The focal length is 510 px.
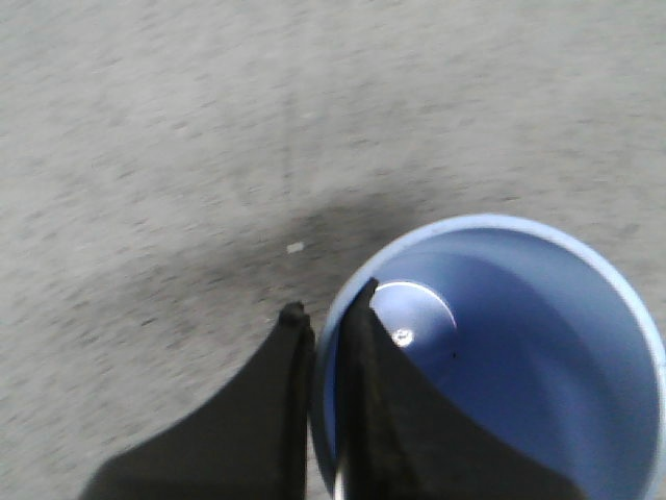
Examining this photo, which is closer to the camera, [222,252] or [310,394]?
[310,394]

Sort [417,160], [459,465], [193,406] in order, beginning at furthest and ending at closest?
[417,160] > [193,406] > [459,465]

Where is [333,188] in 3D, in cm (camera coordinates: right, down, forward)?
(0.0, -1.8, 23.6)

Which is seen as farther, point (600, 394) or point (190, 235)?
point (190, 235)

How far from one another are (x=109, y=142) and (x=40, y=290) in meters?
0.072

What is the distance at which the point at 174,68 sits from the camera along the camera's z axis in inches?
9.59

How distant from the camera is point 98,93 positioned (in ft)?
0.790

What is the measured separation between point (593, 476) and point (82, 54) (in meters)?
0.260

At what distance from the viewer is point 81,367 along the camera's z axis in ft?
0.722

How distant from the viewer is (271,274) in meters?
0.228

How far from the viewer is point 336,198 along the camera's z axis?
23.5 cm

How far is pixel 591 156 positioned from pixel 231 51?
17.7 centimetres

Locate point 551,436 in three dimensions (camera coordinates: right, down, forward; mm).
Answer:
(59, 57, 141)

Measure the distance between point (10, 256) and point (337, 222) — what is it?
0.476 feet

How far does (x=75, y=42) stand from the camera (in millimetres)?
245

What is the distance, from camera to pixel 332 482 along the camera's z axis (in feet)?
0.350

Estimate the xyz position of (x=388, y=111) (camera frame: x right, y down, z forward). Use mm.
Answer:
(26, -55, 243)

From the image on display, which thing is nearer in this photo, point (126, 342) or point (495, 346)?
point (495, 346)

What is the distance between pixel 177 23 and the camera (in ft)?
0.812

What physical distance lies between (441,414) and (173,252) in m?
0.176

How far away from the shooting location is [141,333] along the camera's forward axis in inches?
8.78

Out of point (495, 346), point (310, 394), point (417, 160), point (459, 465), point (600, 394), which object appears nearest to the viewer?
point (459, 465)

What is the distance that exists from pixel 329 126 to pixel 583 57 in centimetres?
12.8
